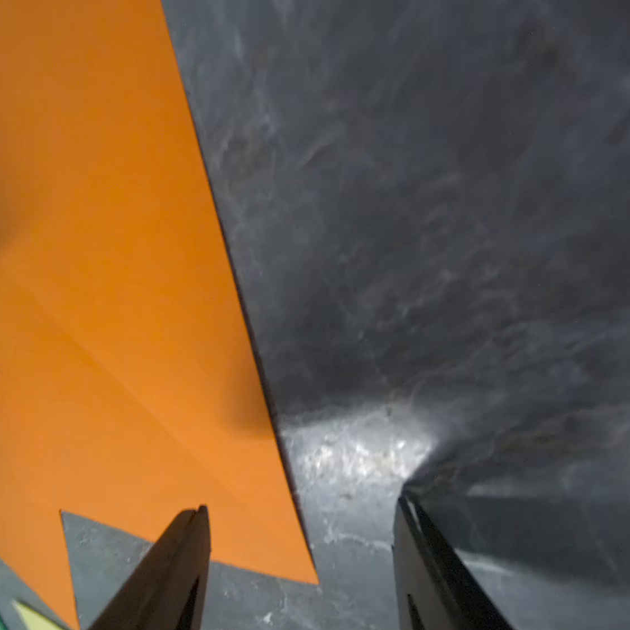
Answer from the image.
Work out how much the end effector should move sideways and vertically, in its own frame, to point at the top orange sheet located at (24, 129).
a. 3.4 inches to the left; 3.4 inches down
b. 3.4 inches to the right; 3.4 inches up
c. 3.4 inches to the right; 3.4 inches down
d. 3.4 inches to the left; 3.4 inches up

d

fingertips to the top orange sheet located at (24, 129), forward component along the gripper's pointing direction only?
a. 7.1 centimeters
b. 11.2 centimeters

a

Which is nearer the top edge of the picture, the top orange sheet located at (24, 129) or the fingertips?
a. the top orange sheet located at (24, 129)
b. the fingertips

a

